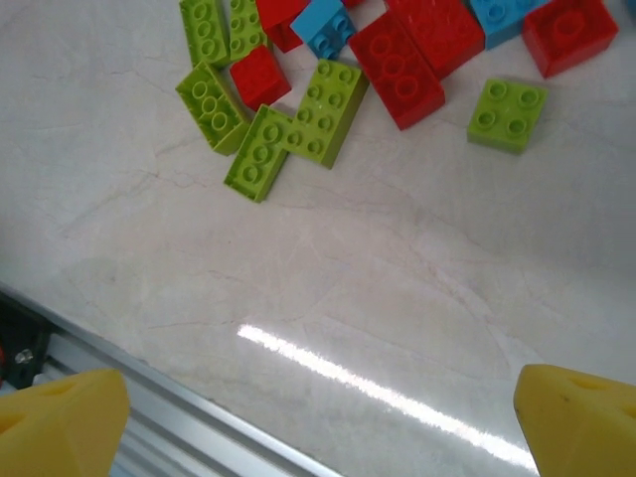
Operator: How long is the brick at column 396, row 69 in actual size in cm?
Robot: 6.6
